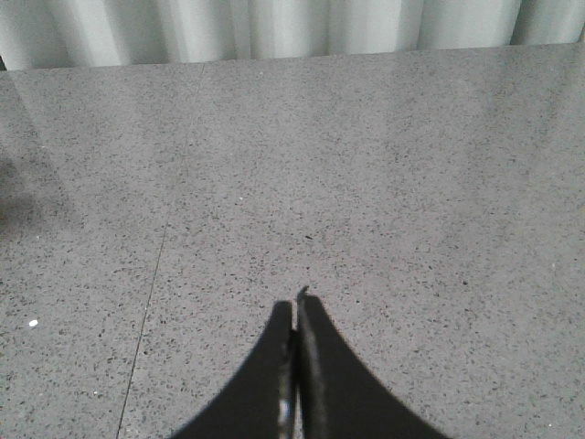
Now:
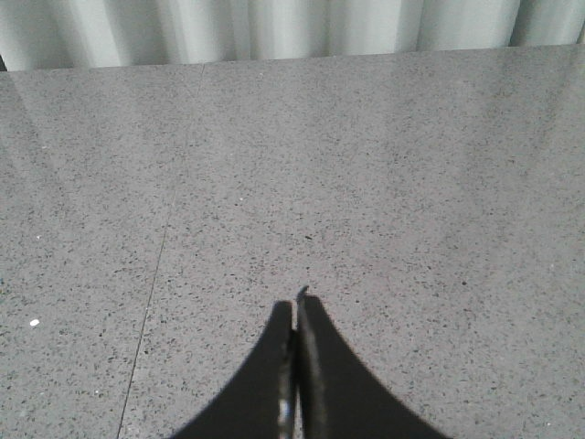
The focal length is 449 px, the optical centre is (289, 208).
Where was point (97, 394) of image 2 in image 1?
[96, 395]
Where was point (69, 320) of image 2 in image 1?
[68, 320]
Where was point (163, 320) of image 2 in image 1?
[162, 320]
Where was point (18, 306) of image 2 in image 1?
[17, 307]
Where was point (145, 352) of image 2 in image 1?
[145, 353]
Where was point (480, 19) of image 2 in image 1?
[481, 18]
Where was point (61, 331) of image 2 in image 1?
[60, 331]
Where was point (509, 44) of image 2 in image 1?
[510, 43]
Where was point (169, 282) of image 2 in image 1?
[169, 282]
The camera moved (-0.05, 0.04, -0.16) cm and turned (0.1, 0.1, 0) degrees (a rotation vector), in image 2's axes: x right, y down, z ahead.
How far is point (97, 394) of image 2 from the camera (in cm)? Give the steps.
In image 1: (96, 395)
Lens distortion: small
With the camera's turn undone = (96, 395) rotated by (-0.1, -0.1, 0) degrees = (95, 396)
Disparity in x = 95 - 97 = -2 px, too small to triangulate
Estimated depth ~ 28.5 cm
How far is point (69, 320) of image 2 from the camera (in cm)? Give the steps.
In image 1: (68, 320)
Lens distortion: small
With the camera's turn undone = (68, 320) rotated by (-0.1, -0.1, 0) degrees = (67, 321)
Disparity in x = 67 - 69 = -2 px, too small to triangulate
Estimated depth ~ 32.6 cm
